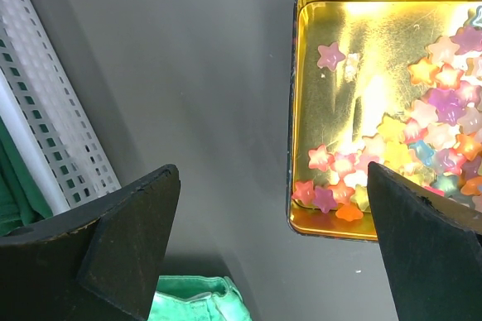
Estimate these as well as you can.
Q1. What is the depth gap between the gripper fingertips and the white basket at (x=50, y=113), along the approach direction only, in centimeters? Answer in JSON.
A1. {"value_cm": 7.8}

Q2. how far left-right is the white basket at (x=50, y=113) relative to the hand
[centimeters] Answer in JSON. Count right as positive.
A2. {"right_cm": -16.3}

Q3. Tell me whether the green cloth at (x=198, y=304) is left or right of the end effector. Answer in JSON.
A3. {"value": "left"}

